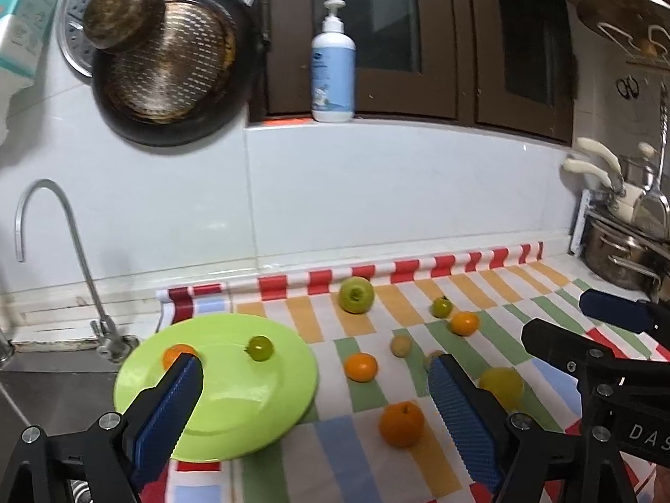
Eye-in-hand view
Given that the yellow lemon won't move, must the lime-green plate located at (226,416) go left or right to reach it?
right
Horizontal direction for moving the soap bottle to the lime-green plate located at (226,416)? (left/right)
left
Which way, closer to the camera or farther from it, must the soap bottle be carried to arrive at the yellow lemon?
closer
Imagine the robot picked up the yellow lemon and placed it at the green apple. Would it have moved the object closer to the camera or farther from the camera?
farther
